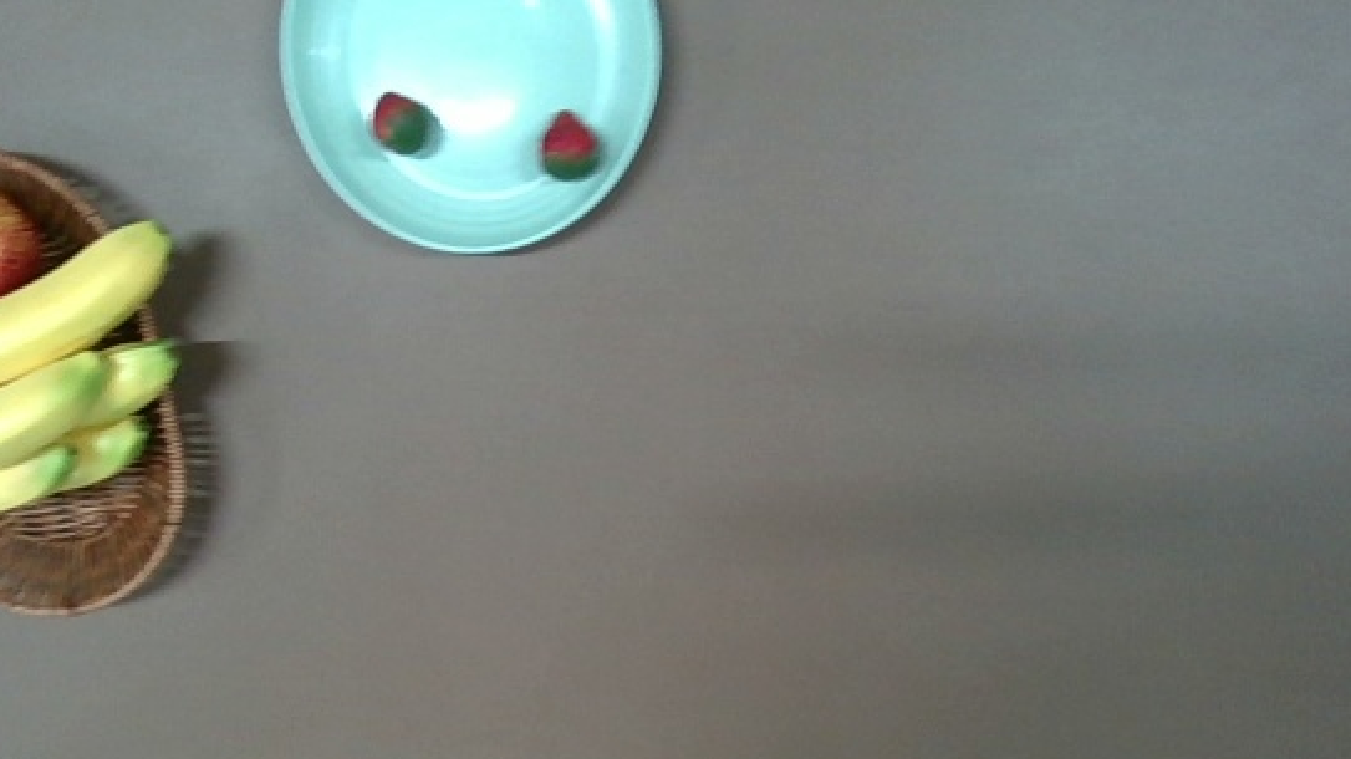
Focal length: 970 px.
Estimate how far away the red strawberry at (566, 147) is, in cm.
51.0
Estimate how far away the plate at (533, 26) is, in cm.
51.3
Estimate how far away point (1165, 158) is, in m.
0.514
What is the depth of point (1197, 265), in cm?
52.8
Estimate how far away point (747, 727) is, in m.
0.625
